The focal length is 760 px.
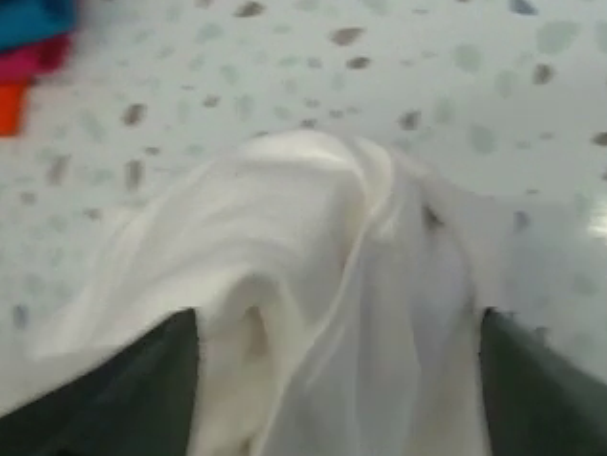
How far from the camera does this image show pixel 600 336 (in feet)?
1.31

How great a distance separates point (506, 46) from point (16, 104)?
1.233 ft

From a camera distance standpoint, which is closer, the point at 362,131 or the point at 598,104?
the point at 598,104

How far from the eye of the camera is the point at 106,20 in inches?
22.54

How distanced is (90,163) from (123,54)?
84 mm

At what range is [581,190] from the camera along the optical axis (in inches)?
16.07

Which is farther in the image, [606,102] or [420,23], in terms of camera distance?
[420,23]

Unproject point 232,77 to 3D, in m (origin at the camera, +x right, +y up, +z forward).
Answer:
(-0.048, 0.102, 0.517)

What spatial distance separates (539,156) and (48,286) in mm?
371

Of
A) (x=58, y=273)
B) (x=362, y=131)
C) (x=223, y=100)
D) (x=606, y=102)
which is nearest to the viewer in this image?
(x=606, y=102)

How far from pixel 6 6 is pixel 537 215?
38.0cm

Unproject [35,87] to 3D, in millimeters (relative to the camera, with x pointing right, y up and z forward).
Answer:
(-209, 110, 600)

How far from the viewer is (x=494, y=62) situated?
435 mm

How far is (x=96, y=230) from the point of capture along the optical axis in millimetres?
561

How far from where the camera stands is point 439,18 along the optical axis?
0.45 m

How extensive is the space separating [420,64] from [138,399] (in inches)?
15.05

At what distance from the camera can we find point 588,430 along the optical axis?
85mm

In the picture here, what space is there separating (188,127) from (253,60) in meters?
0.07

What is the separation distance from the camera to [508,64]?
0.43m

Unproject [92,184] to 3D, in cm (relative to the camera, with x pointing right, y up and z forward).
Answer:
(-15.5, 3.2, 56.7)

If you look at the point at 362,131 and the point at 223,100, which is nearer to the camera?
the point at 362,131

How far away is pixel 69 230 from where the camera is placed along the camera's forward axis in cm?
57.3

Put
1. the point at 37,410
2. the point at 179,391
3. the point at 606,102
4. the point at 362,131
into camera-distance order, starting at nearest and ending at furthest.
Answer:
the point at 37,410, the point at 179,391, the point at 606,102, the point at 362,131
